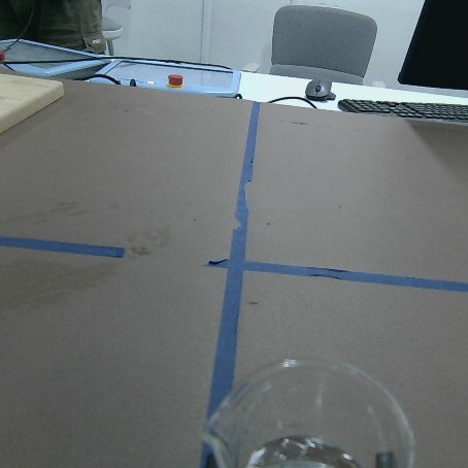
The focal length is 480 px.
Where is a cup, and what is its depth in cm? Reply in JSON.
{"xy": [309, 411], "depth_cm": 20.5}
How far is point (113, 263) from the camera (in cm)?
29.3
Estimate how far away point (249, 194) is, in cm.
40.0
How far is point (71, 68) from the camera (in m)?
0.999
